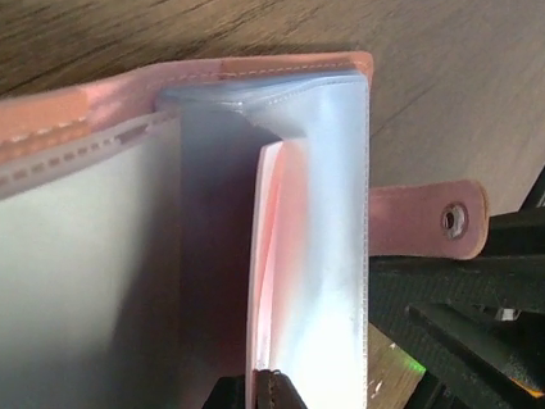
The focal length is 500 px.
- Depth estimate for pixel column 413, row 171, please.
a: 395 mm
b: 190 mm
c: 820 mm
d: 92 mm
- b
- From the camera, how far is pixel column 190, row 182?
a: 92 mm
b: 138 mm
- a
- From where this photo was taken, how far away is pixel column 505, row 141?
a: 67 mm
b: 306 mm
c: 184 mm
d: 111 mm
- b
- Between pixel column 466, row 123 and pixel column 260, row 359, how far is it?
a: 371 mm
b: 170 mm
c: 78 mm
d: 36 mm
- b
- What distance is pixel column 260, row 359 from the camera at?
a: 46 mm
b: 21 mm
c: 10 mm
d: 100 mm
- d
